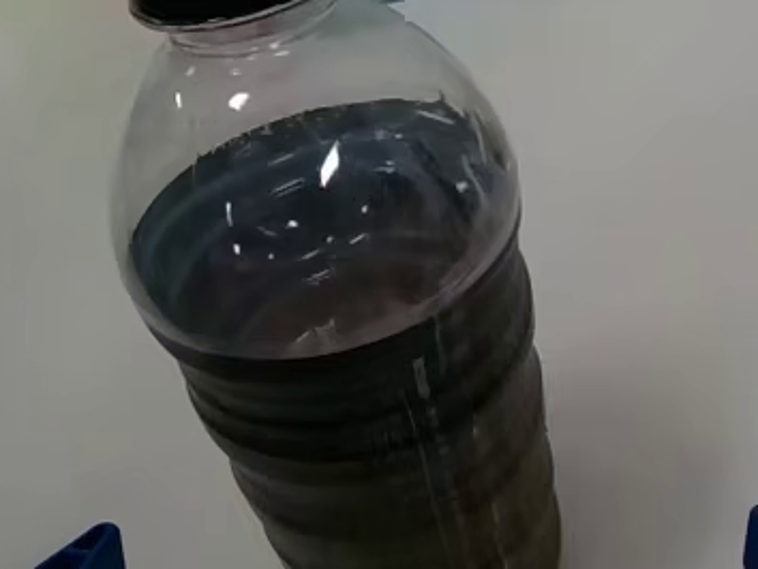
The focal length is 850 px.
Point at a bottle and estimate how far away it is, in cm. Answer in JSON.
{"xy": [343, 319], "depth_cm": 12.2}
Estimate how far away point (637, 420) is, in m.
0.248
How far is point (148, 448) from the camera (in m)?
0.270
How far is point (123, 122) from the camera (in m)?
0.429
